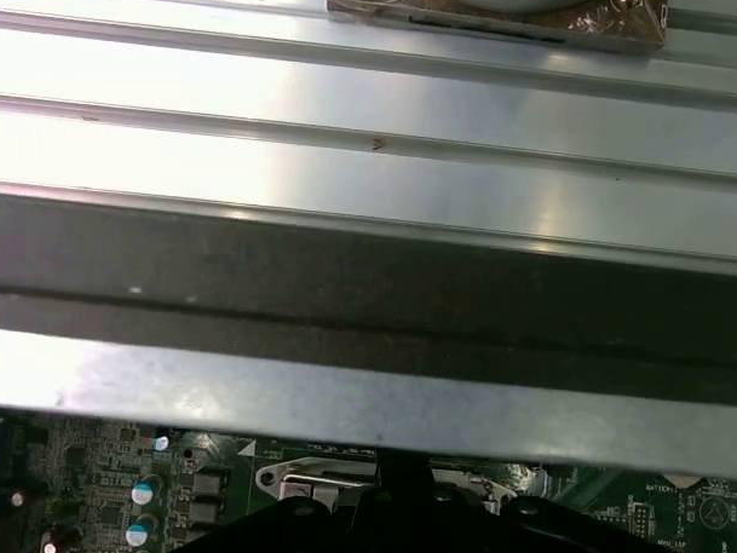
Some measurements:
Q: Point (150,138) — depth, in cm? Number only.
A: 21.8
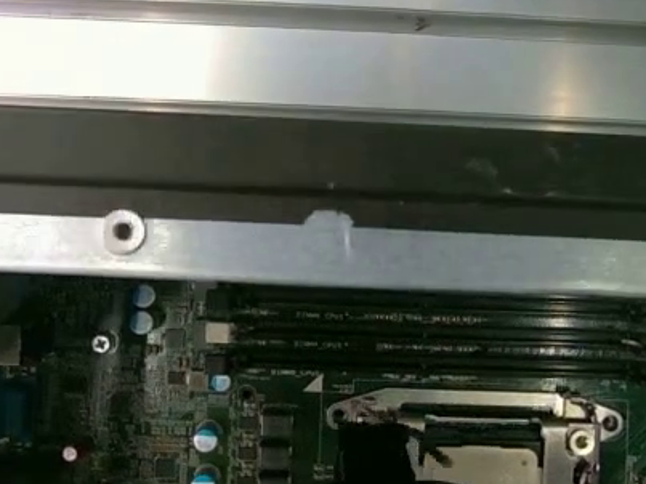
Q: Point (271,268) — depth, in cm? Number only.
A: 7.2
